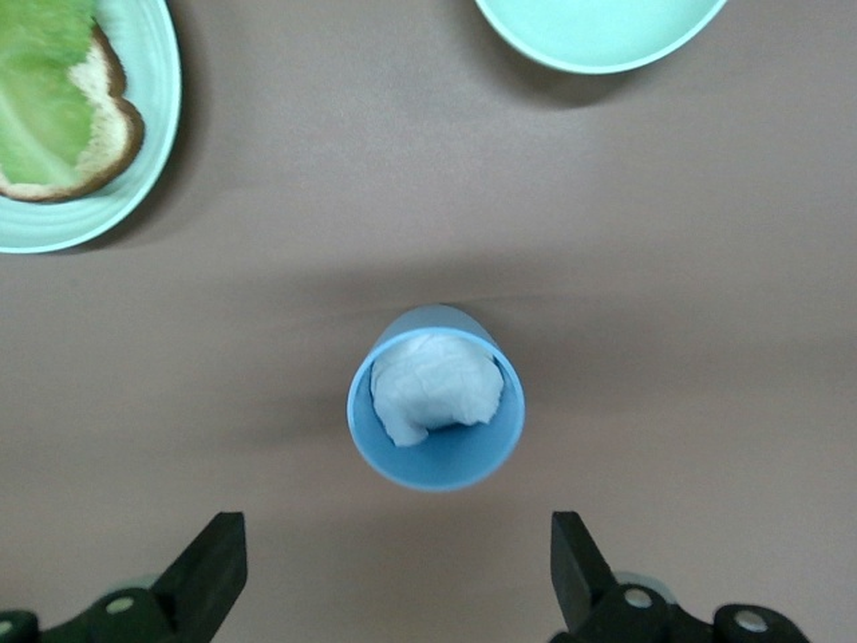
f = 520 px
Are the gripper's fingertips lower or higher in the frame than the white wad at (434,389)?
lower
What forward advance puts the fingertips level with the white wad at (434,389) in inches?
3.9 inches
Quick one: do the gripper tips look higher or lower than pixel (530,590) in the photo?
higher
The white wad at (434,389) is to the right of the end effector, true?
yep
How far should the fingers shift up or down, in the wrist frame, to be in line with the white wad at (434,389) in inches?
0.9 inches up
